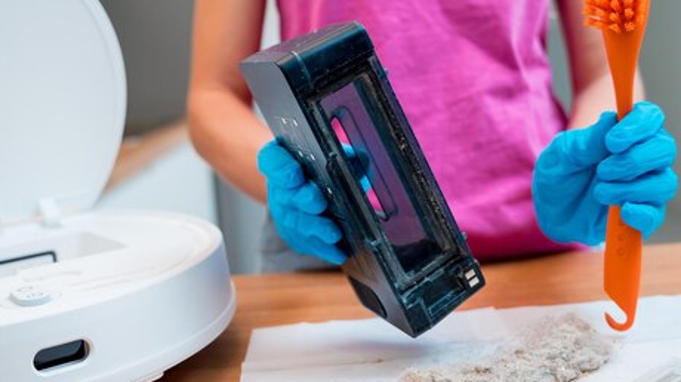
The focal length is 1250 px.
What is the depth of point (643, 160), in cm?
84.9
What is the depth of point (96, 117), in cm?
97.6
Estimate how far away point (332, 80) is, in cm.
78.3
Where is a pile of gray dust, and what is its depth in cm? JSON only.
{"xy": [507, 370], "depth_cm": 79.7}
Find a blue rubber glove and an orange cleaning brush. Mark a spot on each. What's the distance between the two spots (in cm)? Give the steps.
Blue rubber glove: at (606, 176), depth: about 87.0 cm
Orange cleaning brush: at (621, 46), depth: about 81.8 cm
Offset in the image plane: about 8.7 cm
Depth offset = 87.0 - 81.8 = 5.2 cm
Distance = sqrt(offset in the image plane^2 + depth offset^2) = sqrt(8.7^2 + 5.2^2) = 10.1 cm
